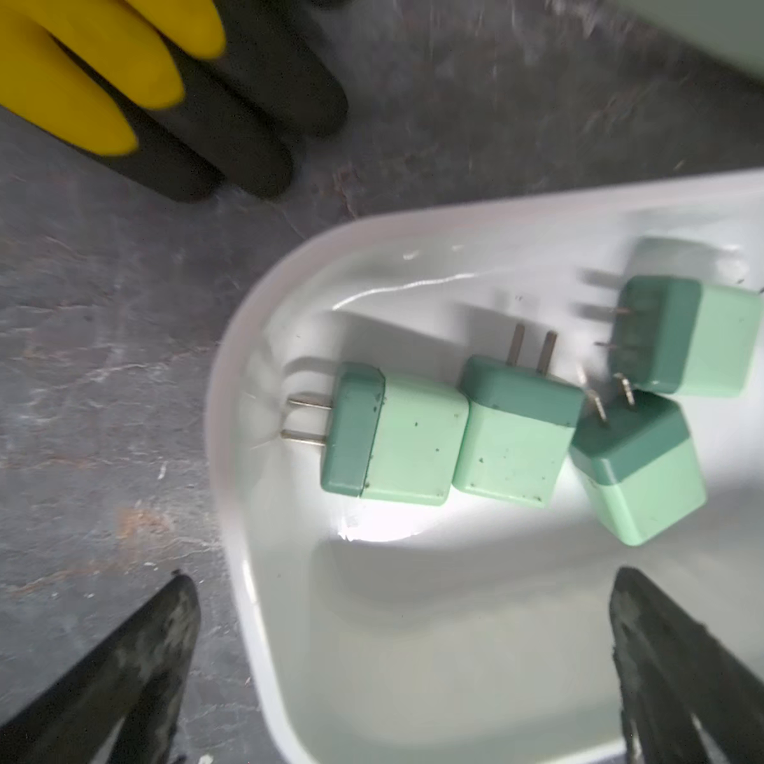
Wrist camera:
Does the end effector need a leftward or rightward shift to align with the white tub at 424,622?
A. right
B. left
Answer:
A.
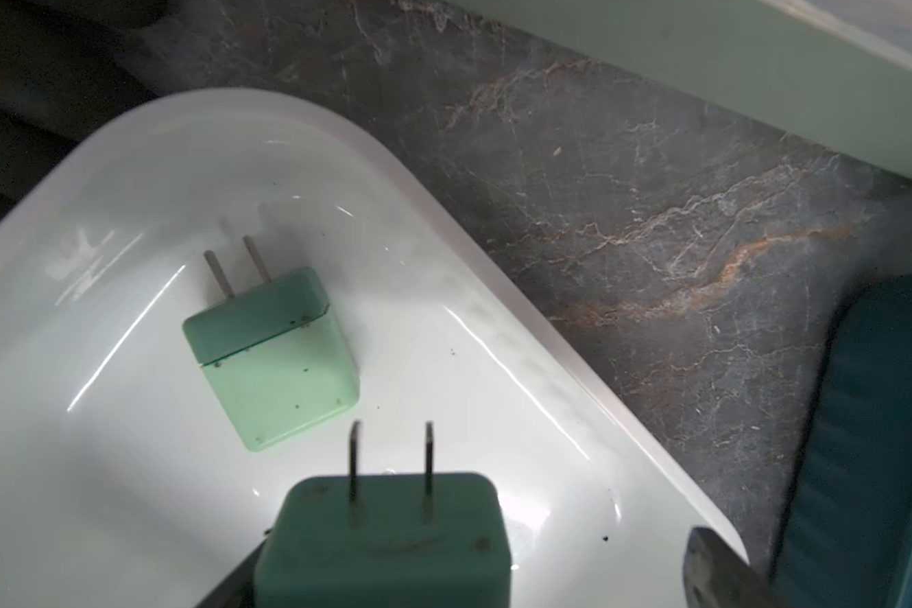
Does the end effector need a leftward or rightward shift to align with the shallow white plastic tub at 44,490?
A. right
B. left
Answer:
B.
